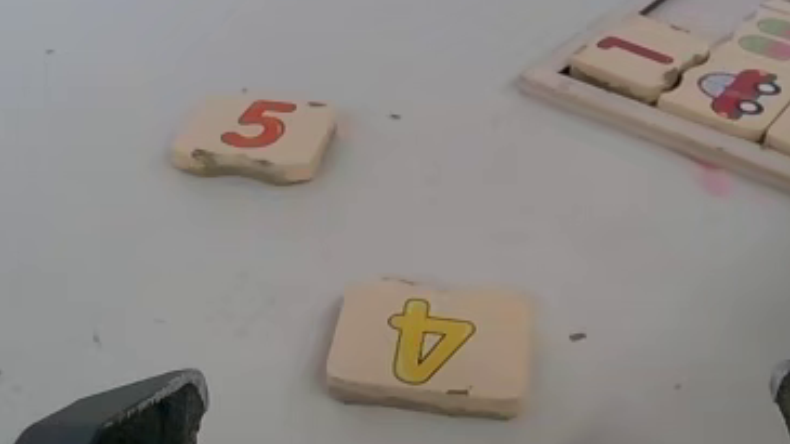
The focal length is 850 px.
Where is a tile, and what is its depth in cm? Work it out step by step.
Location: (416, 345)
Opposite edges: (334, 338), (530, 357)
Apparent span = √((530 - 334)² + (357 - 338)²) = 197 px
Physical span ≈ 3.5 cm
Depth = focal length × physical span / apparent span = 850 × 3.5 / 197 = 15.1 cm
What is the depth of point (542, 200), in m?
0.19
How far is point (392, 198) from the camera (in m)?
0.19
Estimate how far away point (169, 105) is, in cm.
21.8
